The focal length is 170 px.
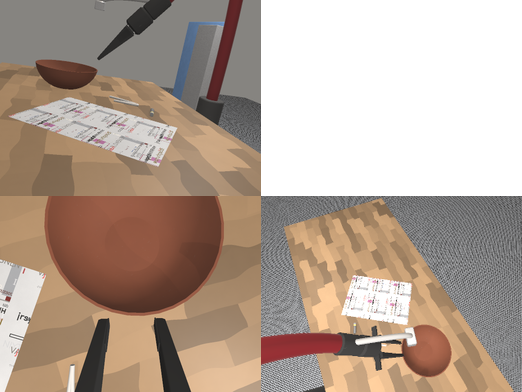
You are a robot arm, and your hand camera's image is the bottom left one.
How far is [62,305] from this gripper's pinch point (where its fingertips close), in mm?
135

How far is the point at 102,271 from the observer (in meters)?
0.226

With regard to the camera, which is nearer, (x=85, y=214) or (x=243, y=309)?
(x=85, y=214)

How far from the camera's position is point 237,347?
0.250 meters

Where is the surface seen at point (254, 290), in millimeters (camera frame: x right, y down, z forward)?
(183, -5, 256)

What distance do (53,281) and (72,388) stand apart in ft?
0.463

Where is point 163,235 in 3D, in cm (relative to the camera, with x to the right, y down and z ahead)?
(4.6, -8.1, 24.0)

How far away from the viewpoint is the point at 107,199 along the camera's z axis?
0.735 ft

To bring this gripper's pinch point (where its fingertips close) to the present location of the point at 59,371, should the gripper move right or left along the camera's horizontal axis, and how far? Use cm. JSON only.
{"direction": "left", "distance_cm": 9.4}

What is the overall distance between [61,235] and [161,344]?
160 millimetres

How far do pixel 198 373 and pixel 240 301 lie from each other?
0.119 metres

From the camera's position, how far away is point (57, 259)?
0.172 meters

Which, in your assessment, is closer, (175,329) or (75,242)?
(75,242)

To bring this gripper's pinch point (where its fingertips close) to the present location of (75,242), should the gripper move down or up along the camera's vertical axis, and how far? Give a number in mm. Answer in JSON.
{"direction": "up", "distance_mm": 83}

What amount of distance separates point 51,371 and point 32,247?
0.165 meters

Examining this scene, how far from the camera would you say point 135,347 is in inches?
9.34

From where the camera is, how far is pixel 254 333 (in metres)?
0.253

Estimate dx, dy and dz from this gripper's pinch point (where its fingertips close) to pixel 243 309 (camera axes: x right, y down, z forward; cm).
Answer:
(16.4, 0.2, 12.2)

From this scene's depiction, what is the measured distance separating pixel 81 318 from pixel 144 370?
0.367 ft

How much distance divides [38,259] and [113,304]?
12.5 centimetres

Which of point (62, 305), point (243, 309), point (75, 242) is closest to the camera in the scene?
point (75, 242)

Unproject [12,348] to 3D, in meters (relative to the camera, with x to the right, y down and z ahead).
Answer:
(-0.152, 0.071, 0.223)

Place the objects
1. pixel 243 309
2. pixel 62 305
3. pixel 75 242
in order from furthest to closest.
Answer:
pixel 243 309, pixel 62 305, pixel 75 242

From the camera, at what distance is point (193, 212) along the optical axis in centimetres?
21.4

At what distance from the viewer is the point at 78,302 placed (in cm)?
23.2

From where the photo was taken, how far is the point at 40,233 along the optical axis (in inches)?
9.09

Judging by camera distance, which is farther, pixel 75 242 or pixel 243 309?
pixel 243 309
